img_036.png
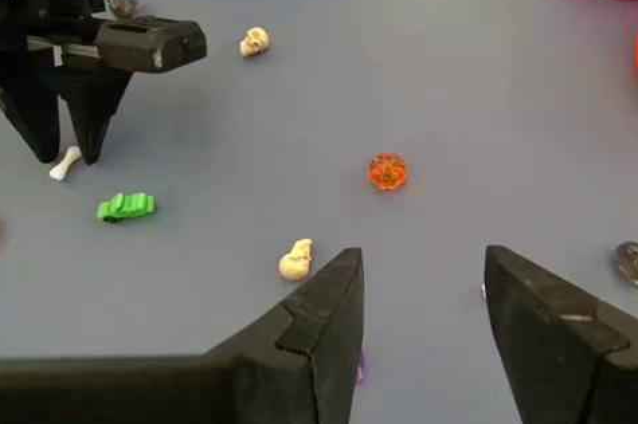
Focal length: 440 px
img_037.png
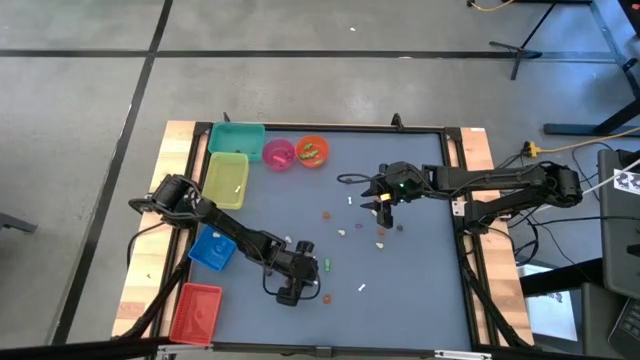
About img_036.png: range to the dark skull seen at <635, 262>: 9.0 inches
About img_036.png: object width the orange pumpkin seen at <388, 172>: 0.9 inches
